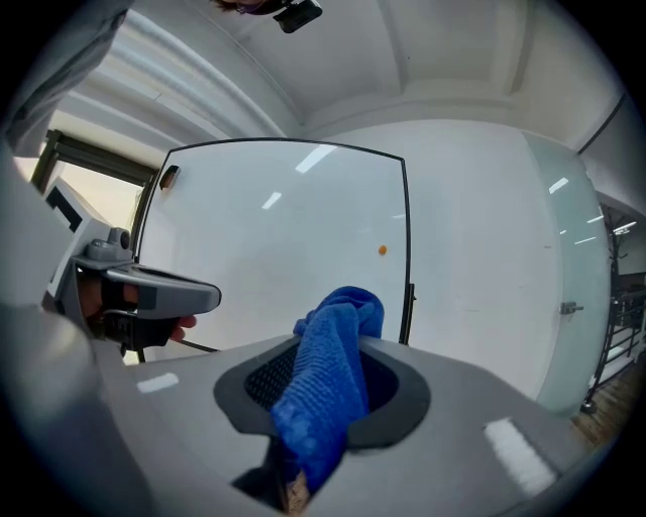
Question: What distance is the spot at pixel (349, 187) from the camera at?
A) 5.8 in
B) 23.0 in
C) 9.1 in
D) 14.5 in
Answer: B

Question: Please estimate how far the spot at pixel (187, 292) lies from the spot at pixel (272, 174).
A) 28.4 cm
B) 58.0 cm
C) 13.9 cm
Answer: B

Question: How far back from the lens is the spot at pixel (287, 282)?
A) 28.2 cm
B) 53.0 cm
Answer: B

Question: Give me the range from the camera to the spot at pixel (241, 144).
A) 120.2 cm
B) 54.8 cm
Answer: B

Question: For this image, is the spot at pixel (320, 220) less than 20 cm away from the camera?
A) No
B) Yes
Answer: A

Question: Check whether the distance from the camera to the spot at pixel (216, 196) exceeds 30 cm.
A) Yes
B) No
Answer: A

